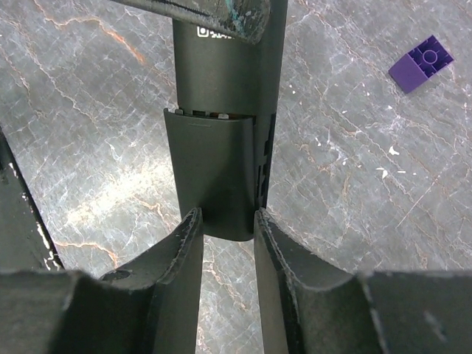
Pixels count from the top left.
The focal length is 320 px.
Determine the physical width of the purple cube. About 3.1 cm across.
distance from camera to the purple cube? It's roughly 29.9 cm from the lens.
